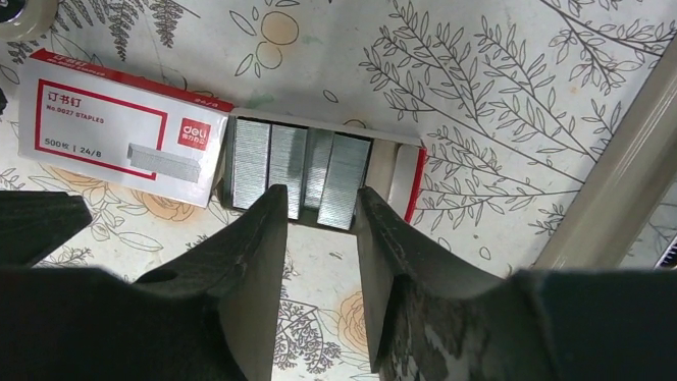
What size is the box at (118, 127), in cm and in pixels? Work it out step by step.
Actual size ≈ 6.8 cm
Edges: (20, 100), (218, 156)
Size in pixels = √((218 − 20)² + (156 − 100)²) = 206 px
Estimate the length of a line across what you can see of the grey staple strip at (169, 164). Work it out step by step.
Actual size ≈ 2.6 cm
Edges: (127, 153), (199, 173)
Size in pixels = √((199 − 127)² + (173 − 153)²) = 75 px
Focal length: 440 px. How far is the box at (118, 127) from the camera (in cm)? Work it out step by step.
Depth = focal length × actual size ÷ size in pixels = 440 × 6.8 ÷ 206 = 14.5 cm
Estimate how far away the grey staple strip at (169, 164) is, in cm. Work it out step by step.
Depth = focal length × actual size ÷ size in pixels = 440 × 2.6 ÷ 75 = 15.3 cm
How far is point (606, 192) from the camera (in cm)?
14.2
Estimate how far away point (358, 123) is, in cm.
15.5
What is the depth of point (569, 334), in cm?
3.1
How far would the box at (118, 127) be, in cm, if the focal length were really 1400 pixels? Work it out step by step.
Depth = focal length × actual size ÷ size in pixels = 1400 × 6.8 ÷ 206 = 46.2 cm
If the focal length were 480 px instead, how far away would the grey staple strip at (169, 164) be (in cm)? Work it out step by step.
Depth = focal length × actual size ÷ size in pixels = 480 × 2.6 ÷ 75 = 16.6 cm
